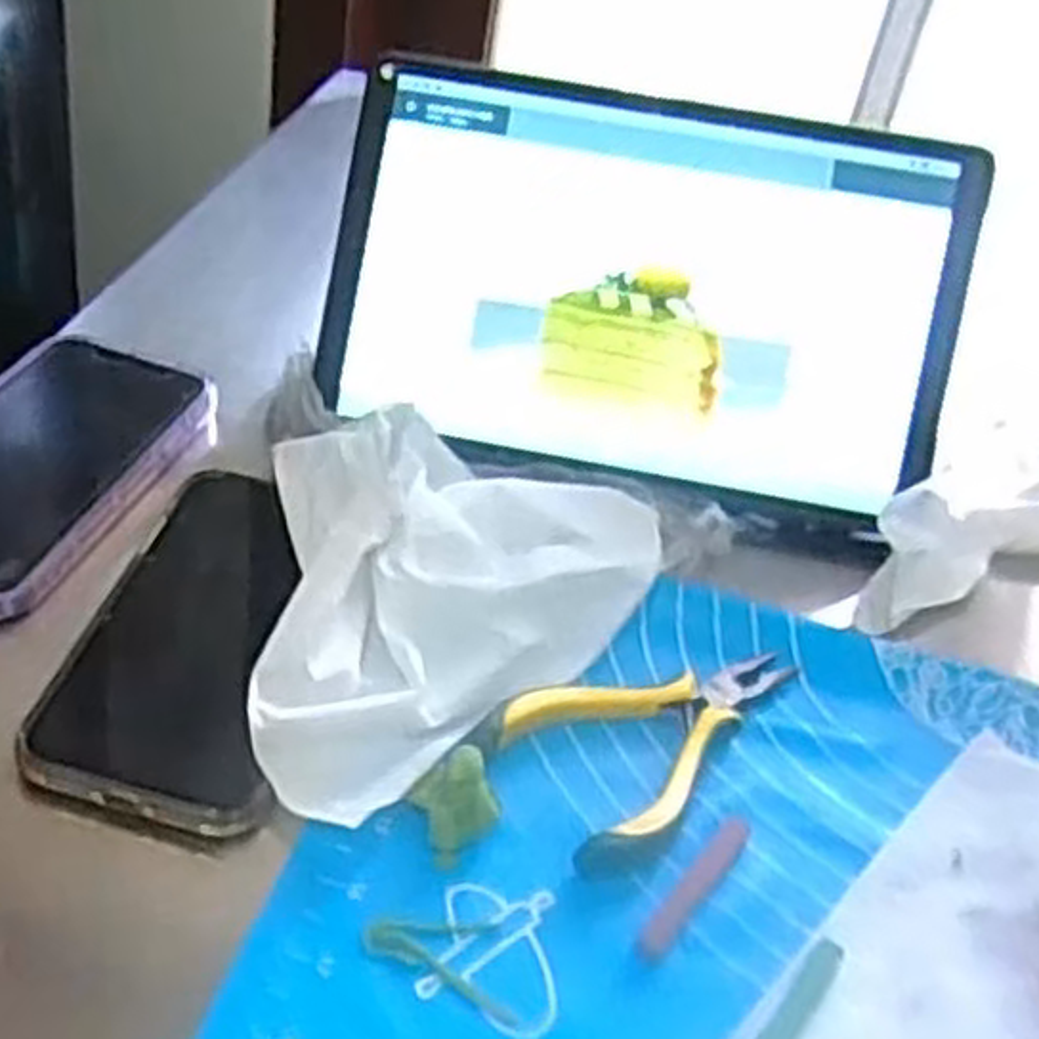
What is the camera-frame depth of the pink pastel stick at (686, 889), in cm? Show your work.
Edges: (746, 821), (640, 956)
True span across the view ≈ 5.0 cm
Span in pixels = sqrt((746 - 640)^2 + (956 - 821)^2) = 172 px
Focal length ≈ 1360 px
Distance = focal length * true span / span in pixels = 1360 * 5.0 / 172 = 39.5 cm
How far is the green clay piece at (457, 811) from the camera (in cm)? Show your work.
Edges: (437, 762), (478, 842)
True span across the view ≈ 2.6 cm
Span in pixels = sqrt((478 - 437)^2 + (842 - 762)^2) = 90 px
Distance = focal length * true span / span in pixels = 1360 * 2.6 / 90 = 39.3 cm
